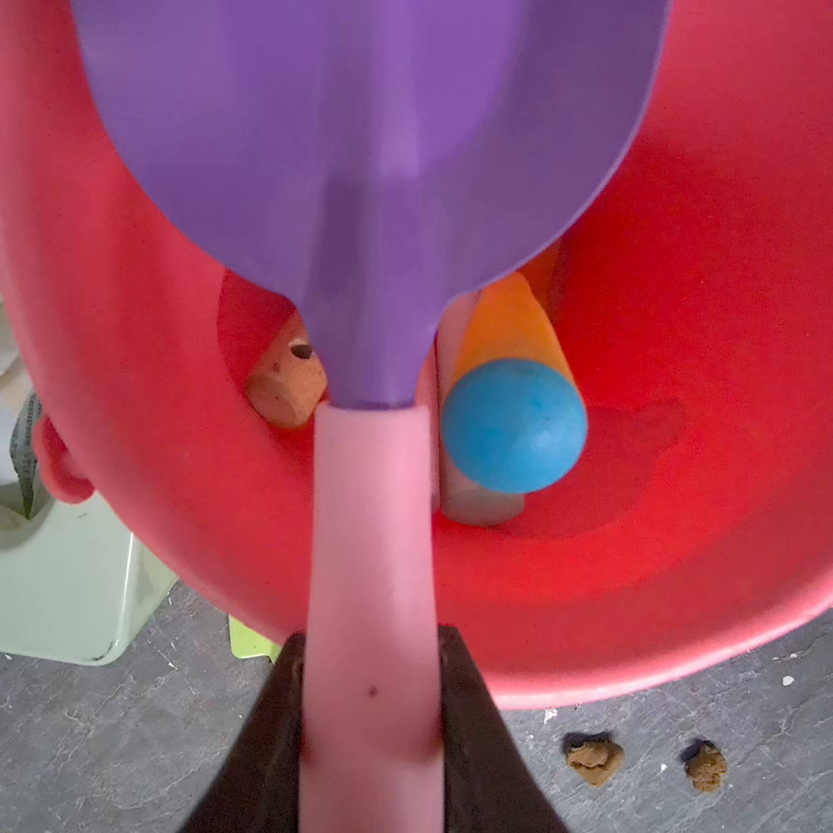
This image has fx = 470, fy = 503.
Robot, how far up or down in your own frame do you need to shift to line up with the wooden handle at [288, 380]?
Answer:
Up 3.1 cm
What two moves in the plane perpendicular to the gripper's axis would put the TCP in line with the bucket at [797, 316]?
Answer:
Right 11.8 cm; up 4.9 cm
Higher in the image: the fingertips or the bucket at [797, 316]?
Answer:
The bucket at [797, 316]
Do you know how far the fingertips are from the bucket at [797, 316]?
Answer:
Roughly 14.2 cm
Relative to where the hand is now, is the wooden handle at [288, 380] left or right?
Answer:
Left
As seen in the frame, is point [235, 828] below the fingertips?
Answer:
Yes
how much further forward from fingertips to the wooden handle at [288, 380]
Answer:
Roughly 6.2 cm
